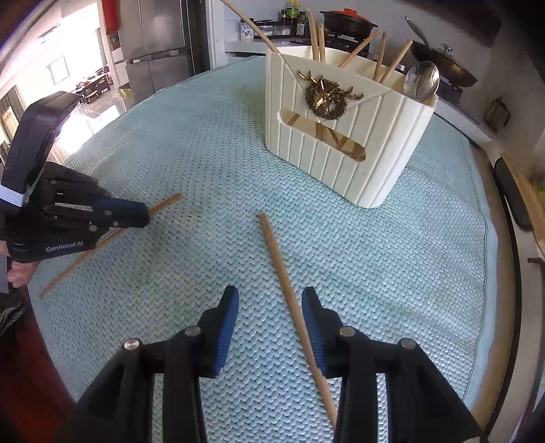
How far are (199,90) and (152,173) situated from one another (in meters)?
0.279

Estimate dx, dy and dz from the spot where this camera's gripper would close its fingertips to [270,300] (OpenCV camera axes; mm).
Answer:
(0, 12, 24)

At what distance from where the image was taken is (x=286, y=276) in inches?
6.41

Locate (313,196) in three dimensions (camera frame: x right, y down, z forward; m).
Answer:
(0.044, -0.038, 0.201)

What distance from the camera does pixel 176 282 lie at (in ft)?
0.514

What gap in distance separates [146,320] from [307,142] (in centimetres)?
21.5

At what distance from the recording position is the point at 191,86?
0.384 m

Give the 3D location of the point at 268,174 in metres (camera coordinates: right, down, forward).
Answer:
(0.000, -0.064, 0.214)

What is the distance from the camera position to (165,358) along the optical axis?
0.200 ft

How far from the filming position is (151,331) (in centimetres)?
13.4

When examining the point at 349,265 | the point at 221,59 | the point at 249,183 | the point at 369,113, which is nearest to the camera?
the point at 369,113

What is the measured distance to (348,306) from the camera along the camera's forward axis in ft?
0.496

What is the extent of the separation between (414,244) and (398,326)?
3.54 inches

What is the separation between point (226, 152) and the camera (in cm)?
24.1

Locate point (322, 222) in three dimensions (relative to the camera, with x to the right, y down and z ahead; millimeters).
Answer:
(48, -12, 188)

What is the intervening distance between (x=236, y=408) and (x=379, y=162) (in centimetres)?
21.7

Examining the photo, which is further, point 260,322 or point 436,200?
point 436,200

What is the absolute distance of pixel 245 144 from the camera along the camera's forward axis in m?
0.251

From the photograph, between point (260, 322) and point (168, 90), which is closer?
point (260, 322)

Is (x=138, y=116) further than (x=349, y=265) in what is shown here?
Yes

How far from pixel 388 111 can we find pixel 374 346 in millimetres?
143

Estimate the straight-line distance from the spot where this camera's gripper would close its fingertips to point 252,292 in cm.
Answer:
3.1

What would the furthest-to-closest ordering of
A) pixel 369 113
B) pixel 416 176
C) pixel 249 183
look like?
pixel 416 176 → pixel 249 183 → pixel 369 113

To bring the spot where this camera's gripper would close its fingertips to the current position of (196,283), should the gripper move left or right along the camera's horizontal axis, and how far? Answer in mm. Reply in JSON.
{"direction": "left", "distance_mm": 60}

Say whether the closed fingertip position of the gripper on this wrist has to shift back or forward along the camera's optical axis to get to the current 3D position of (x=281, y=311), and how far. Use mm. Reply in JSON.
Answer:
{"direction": "forward", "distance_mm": 20}

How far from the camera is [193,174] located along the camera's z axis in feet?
0.722

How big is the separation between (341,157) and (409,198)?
11.9cm
